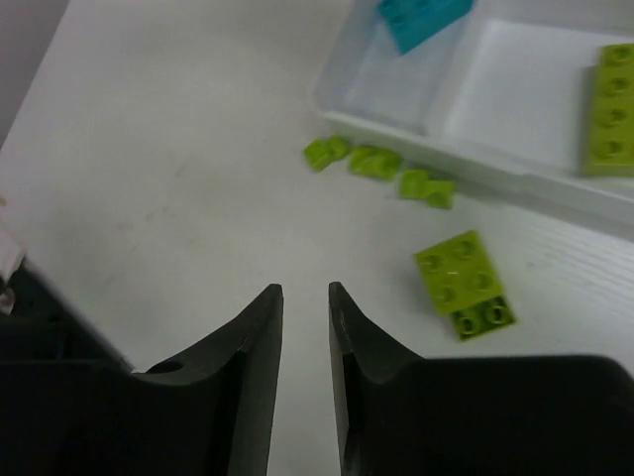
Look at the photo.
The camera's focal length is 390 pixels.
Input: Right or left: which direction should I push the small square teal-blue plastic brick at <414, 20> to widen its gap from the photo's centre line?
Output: Right
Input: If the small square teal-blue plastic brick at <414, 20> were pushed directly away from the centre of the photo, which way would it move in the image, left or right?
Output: Right
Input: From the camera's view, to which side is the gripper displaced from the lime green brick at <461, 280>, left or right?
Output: Left
